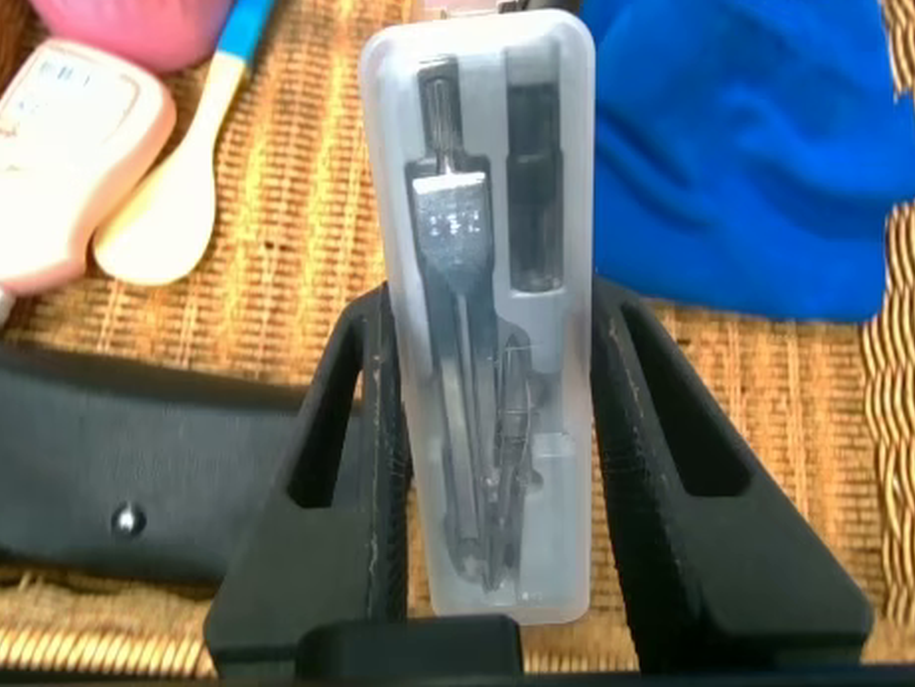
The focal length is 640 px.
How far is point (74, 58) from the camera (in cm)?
23.9
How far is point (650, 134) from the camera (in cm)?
24.0
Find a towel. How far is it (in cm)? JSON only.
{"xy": [759, 159], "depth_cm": 25.8}
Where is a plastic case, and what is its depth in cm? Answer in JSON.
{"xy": [477, 82], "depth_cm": 9.6}
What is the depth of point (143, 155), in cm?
24.3
